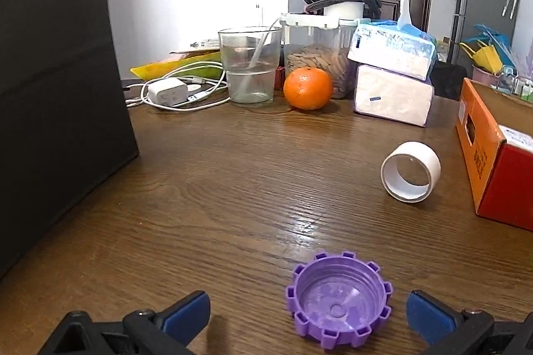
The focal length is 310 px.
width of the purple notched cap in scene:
5.1 cm
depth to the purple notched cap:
15.4 cm
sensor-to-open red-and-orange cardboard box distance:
19.7 cm
